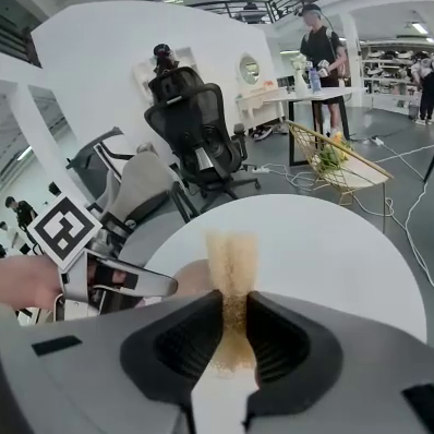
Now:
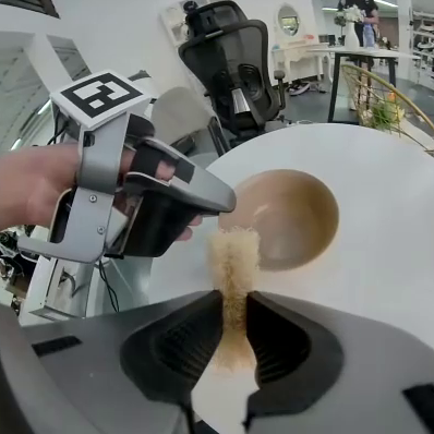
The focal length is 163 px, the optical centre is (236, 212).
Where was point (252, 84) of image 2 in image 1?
[213, 142]
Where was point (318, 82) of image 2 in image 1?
[280, 124]
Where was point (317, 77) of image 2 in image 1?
[279, 120]
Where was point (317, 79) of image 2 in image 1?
[279, 121]
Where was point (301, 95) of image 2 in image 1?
[265, 139]
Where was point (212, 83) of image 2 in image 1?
[177, 143]
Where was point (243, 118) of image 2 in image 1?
[208, 173]
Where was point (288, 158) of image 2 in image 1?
hidden
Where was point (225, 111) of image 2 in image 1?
[191, 168]
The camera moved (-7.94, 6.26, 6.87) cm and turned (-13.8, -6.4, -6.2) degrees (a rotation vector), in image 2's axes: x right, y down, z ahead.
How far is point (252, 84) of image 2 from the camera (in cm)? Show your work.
In image 1: (213, 142)
Lens distortion: too large to triangulate
Depth by eye: about 89.6 cm
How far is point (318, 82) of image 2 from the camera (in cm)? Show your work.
In image 1: (280, 124)
Lens distortion: too large to triangulate
Depth by eye: about 239.5 cm
